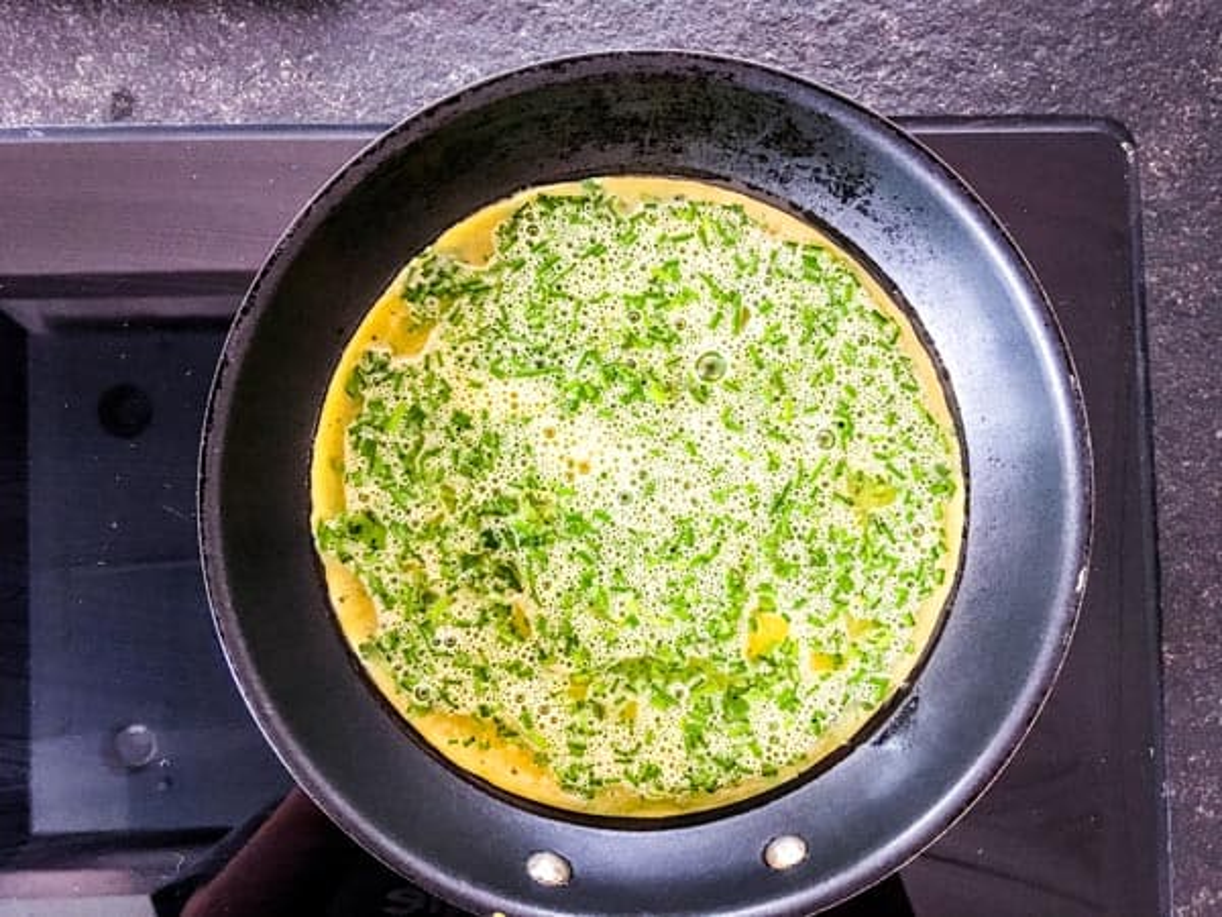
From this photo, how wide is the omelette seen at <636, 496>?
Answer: around 0.200 metres
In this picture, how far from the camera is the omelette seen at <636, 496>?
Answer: around 0.716 metres
